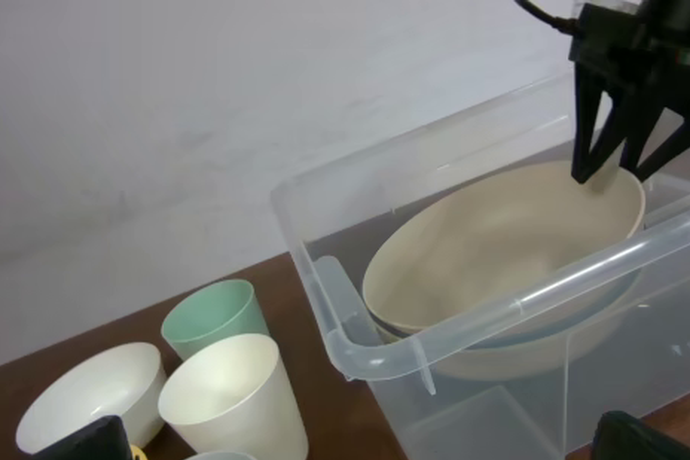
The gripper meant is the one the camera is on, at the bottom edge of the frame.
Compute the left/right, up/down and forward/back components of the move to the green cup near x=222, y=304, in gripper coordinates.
0.121 m to the left; 0.131 m down; 0.276 m forward
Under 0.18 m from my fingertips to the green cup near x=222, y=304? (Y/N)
N
